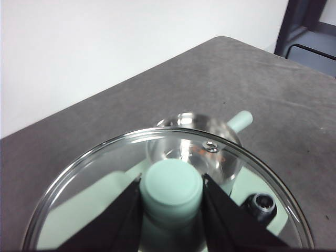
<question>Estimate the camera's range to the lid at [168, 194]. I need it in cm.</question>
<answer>10.2 centimeters</answer>
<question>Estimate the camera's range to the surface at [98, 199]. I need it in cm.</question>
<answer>15.6 centimeters</answer>
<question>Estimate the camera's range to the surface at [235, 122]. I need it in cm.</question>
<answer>45.6 centimeters</answer>
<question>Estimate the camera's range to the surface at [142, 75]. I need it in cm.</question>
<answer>77.4 centimeters</answer>
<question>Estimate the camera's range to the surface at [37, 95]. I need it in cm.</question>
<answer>58.0 centimeters</answer>
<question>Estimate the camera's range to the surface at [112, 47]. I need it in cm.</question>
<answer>66.3 centimeters</answer>
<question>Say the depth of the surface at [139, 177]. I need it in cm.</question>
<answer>11.7 centimeters</answer>
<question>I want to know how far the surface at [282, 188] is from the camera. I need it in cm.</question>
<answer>15.6 centimeters</answer>
